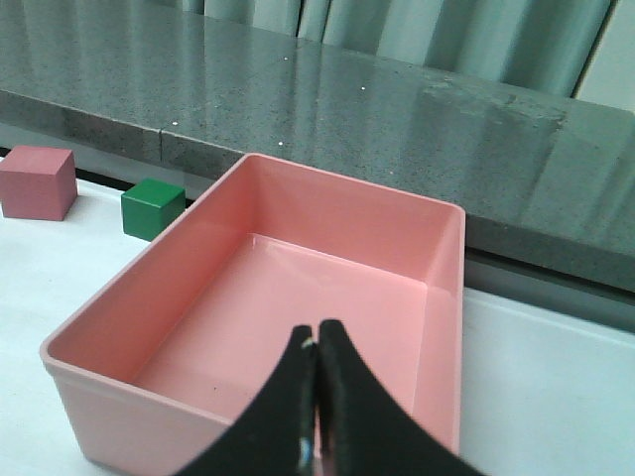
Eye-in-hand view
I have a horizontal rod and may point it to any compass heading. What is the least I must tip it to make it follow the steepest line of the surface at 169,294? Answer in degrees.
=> 86
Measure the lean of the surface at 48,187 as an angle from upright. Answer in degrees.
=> 1
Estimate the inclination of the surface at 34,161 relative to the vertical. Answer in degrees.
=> 86
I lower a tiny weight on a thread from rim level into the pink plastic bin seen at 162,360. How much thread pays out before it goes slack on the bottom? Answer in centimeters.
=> 9.5
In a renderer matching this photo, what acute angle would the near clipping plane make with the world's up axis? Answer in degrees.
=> 34
